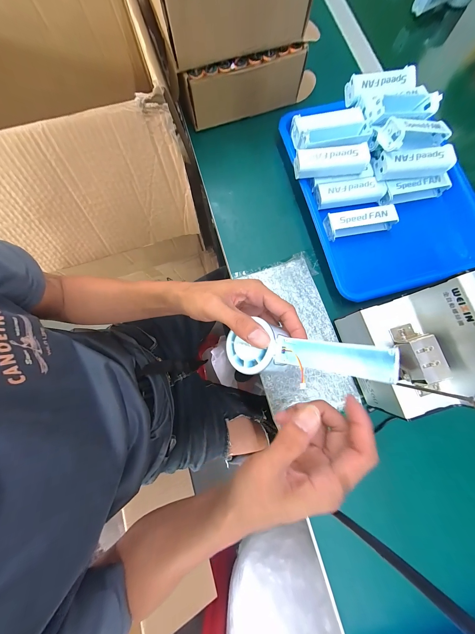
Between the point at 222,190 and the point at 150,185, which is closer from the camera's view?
the point at 150,185

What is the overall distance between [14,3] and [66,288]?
20.34 inches

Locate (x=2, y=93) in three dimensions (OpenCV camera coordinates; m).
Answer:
(-0.499, -0.474, 0.465)

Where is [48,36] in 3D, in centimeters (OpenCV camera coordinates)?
(-36.1, -53.5, 41.8)

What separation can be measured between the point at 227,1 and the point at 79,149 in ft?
0.850

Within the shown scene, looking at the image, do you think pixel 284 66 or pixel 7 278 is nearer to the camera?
pixel 7 278

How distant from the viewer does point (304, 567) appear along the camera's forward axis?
0.534 metres

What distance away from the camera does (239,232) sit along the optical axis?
0.367 metres

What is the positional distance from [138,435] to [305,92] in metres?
0.661

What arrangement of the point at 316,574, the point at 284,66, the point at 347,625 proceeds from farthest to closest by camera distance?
the point at 316,574 > the point at 284,66 > the point at 347,625

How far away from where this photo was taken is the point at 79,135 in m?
0.277

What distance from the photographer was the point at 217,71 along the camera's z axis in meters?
0.319

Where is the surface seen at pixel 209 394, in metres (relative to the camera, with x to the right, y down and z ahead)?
(-0.067, 0.190, 0.535)

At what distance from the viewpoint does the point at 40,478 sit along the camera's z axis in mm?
199

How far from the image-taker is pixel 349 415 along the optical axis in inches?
7.66

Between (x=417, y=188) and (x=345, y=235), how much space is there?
127mm

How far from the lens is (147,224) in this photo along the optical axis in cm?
36.7

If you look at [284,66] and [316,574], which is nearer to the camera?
[284,66]

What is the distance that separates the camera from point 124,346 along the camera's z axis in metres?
0.447

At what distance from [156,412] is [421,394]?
404mm

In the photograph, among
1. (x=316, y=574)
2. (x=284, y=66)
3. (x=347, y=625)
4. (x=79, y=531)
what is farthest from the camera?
(x=316, y=574)

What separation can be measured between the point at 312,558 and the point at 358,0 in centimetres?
141.1

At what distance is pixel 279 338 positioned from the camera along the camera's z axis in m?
0.219
